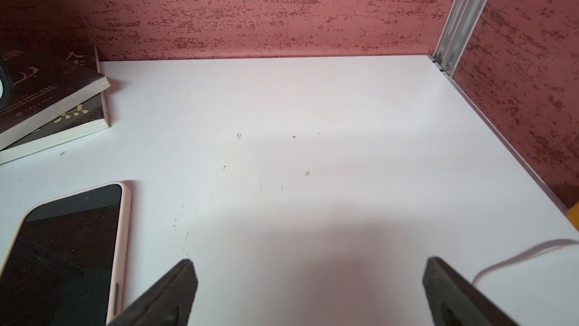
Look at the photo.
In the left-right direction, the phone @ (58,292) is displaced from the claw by 17.7 cm to the left.
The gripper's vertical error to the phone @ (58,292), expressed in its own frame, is 8.0 cm down.
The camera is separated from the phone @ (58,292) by 16.9 cm.
